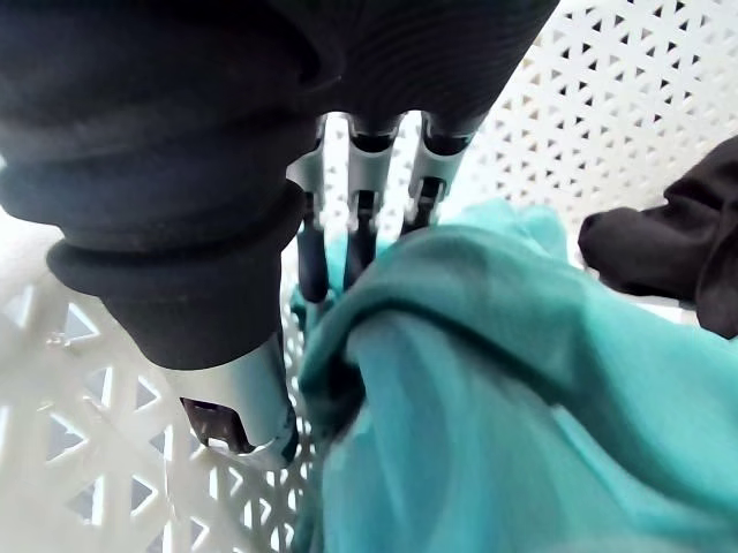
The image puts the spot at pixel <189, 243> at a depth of 5 cm.
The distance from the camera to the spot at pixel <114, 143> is 4 cm.
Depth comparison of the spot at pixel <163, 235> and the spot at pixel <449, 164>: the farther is the spot at pixel <449, 164>.
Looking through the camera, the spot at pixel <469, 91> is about 6 cm away.
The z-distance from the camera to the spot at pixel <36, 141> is 4 cm.
